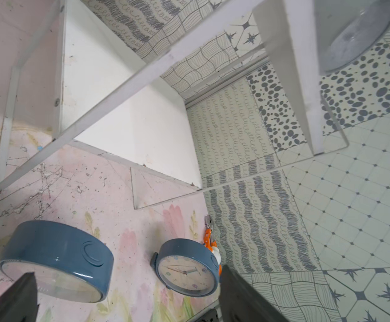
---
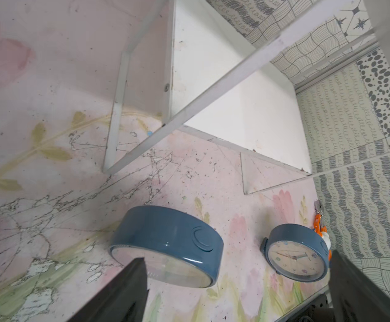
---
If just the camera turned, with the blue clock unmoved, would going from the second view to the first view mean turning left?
no

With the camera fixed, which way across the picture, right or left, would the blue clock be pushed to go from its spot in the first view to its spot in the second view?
right

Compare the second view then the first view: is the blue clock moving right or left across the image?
left

